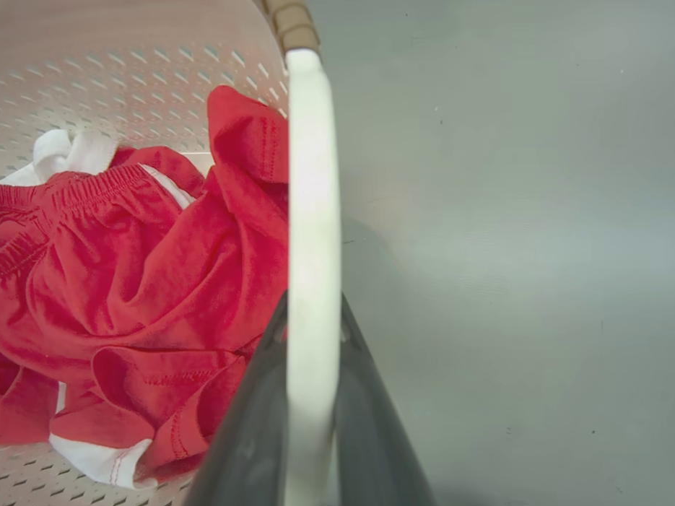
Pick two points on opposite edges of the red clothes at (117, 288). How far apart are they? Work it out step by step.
True size ≈ 19.4 cm
Edge pixels: (117, 148), (117, 484)
Apparent size = 484 - 148 = 336 px
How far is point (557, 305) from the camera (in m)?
0.203
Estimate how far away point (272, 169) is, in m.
0.174
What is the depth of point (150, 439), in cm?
17.9
